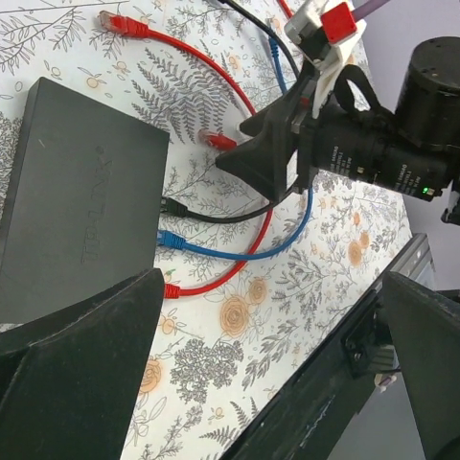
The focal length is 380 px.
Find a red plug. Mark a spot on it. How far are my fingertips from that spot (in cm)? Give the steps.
Where the fingertips would meet: pixel (271, 279), depth: about 14.9 cm
Red plug: pixel (120, 24), depth: about 30.7 cm
Forward = object depth - fingertip depth = 30.7 - 14.9 = 15.8 cm
Right of the fingertips: about -12.7 cm
Down from the fingertips: about -19.1 cm
Distance = sqrt(forward^2 + right^2 + down^2) = sqrt(15.8^2 + (-12.7)^2 + (-19.1)^2) = 27.9 cm
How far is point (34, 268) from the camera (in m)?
0.231
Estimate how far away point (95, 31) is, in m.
0.301
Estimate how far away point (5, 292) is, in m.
0.219
